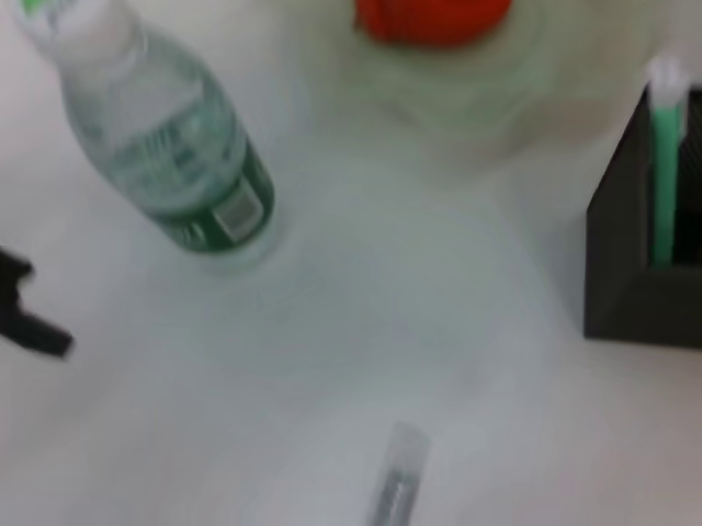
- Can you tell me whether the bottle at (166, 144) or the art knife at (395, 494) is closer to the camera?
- The bottle.
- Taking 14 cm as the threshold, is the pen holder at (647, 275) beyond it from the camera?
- Yes.
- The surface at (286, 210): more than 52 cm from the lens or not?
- No.
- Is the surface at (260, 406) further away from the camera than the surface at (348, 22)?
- No.
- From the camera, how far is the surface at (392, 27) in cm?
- 35.9 cm.
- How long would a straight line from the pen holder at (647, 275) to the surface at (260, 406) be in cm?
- 18.2 cm.
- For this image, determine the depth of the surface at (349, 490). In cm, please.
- 29.9 cm.
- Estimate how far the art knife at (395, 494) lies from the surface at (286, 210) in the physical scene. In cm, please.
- 15.5 cm.
